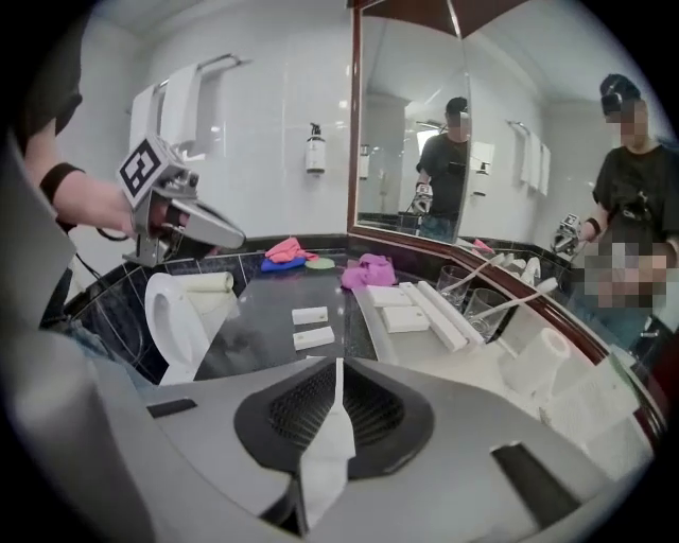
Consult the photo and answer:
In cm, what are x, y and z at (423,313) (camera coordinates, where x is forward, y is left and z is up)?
(27.4, -15.1, -7.1)

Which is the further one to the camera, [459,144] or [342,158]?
[342,158]

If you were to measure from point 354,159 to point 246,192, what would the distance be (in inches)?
16.45

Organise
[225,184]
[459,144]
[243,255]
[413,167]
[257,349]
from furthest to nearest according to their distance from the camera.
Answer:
[243,255] > [225,184] > [413,167] > [459,144] > [257,349]

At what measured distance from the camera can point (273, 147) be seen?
455mm

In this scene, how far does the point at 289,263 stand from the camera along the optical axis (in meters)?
0.560

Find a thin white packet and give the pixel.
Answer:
[326,456]

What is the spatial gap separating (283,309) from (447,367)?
0.344 m

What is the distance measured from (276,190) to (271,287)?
0.363 meters

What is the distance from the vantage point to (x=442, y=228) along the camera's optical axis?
0.411m

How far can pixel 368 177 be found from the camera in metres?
0.510

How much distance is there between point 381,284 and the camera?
43.3cm

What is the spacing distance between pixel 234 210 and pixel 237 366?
57.1cm

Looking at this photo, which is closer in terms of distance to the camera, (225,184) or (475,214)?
(225,184)

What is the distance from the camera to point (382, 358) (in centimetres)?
20.1

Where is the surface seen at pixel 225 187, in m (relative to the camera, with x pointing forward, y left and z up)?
(0.487, 0.446, 0.338)

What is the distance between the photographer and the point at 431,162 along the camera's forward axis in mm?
368

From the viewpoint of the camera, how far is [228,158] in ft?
1.442
